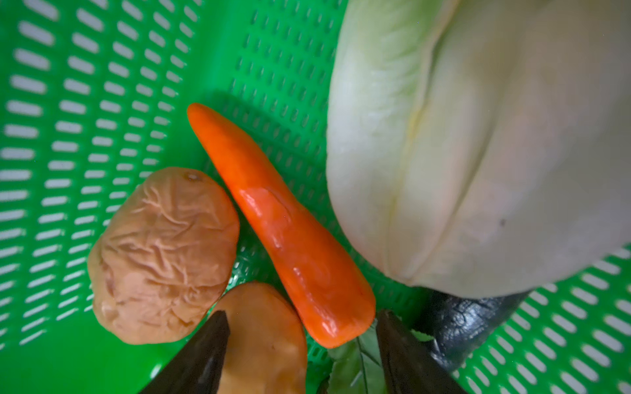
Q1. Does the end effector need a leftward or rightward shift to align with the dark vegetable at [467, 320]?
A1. Right

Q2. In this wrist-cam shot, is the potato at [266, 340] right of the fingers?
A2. No

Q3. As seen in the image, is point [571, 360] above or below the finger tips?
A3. Below

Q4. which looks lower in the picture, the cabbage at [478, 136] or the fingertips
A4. The fingertips

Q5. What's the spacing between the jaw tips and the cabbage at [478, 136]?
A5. 8.7 centimetres

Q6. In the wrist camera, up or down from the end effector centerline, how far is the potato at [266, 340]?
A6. Down 1.0 centimetres

